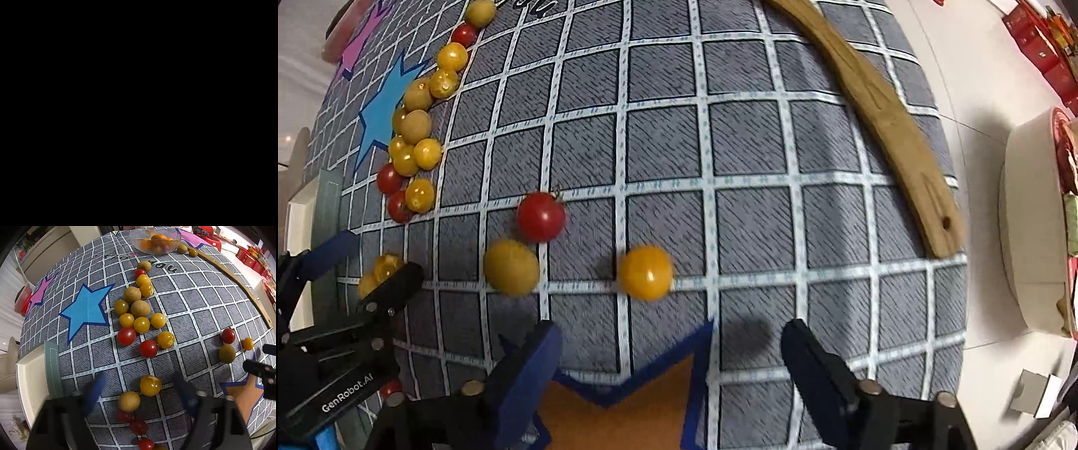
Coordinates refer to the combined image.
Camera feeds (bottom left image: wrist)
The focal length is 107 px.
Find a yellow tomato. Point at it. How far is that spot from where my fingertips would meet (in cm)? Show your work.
Where the fingertips would meet: pixel (138, 371), depth ~ 13.1 cm
Yellow tomato: pixel (150, 385), depth ~ 10.8 cm
Ahead = object depth - fingertip depth = 10.8 - 13.1 = -2.3 cm
Right of the fingertips ~ 1.3 cm
Down from the fingertips ~ 1.0 cm
Straight-line distance = sqrt(ahead**2 + right**2 + down**2) = sqrt((-2.3)**2 + 1.3**2 + 1.0**2) = 2.8 cm
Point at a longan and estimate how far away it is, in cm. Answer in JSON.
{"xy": [129, 400], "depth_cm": 10.6}
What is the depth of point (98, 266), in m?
0.20
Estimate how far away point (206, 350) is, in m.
0.12
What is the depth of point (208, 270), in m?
0.16
